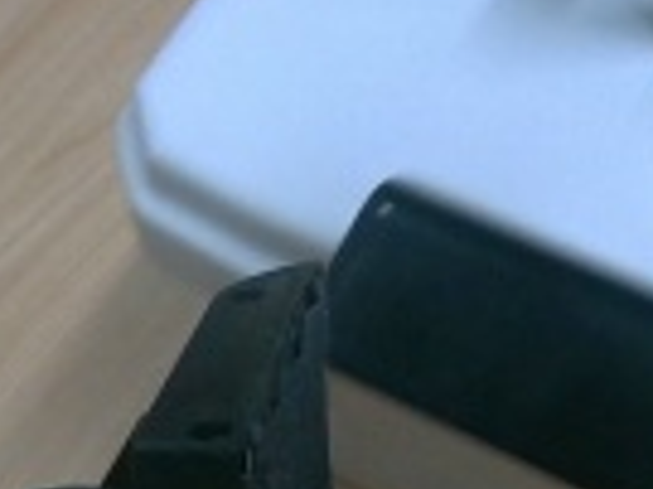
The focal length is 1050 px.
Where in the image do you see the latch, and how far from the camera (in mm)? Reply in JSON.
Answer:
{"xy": [529, 341], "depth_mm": 150}

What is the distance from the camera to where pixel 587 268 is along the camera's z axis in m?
0.16

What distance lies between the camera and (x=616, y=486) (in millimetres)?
139

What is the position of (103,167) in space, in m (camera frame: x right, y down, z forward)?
(-0.072, -0.025, 0.358)

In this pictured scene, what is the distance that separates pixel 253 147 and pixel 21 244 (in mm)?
187

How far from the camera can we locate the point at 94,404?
1.022 feet

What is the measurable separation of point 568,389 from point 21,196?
9.84 inches

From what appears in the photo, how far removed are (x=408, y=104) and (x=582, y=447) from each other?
0.222 ft

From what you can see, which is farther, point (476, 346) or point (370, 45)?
point (370, 45)

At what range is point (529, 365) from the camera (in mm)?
148

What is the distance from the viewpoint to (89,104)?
0.37m

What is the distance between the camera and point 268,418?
81mm

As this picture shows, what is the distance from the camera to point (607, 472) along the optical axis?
140 mm

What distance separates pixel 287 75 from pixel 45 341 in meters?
0.17

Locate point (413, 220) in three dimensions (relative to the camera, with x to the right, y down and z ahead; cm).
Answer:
(1.4, -0.4, 16.2)

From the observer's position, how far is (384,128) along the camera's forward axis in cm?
17.7
